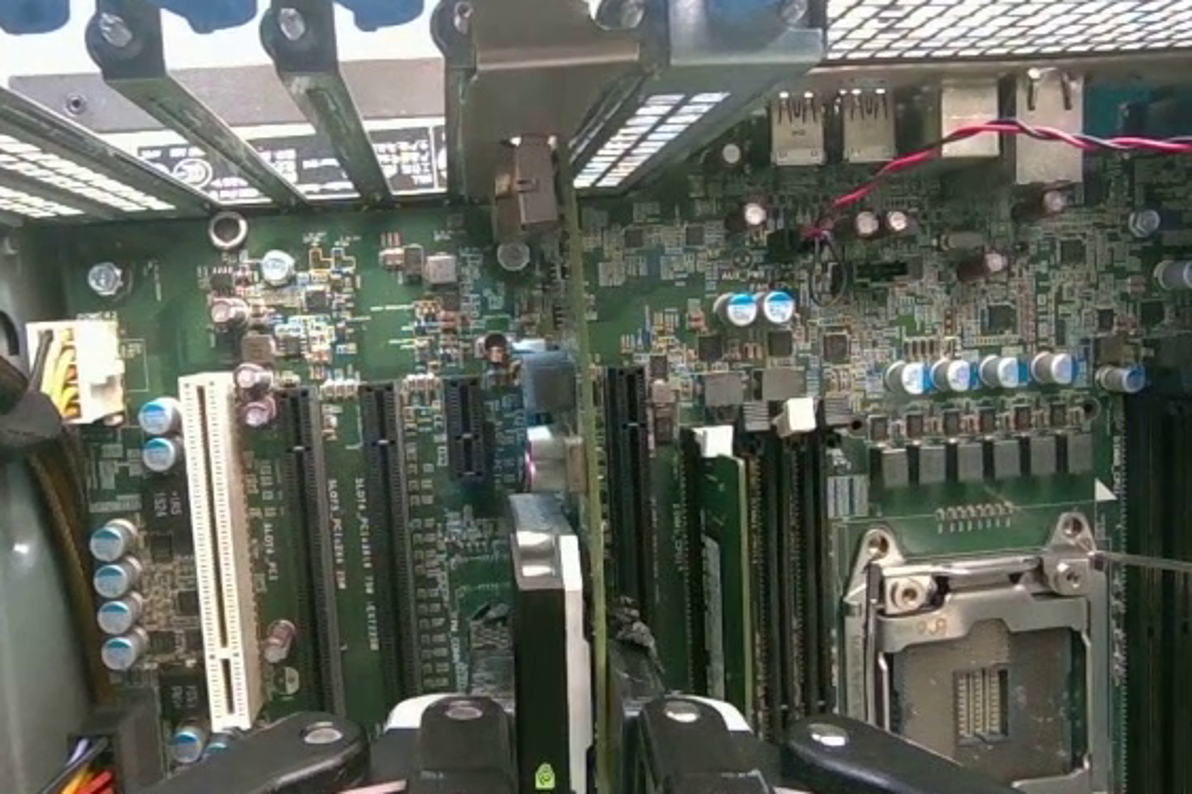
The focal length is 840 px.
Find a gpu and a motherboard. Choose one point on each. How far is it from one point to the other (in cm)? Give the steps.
Gpu: at (555, 604), depth ≈ 12.8 cm
Motherboard: at (373, 297), depth ≈ 20.9 cm
Gap across the image ≈ 7.0 cm
Depth gap = 20.9 - 12.8 = 8.1 cm
Total distance = sqrt(gap across the image^2 + depth gap^2) = sqrt(7.0^2 + 8.1^2) = 10.7 cm
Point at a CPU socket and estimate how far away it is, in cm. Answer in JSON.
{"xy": [985, 659], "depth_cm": 22.5}
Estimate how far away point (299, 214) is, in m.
0.21
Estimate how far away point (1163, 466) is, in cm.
22.4
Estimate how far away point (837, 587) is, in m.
0.22
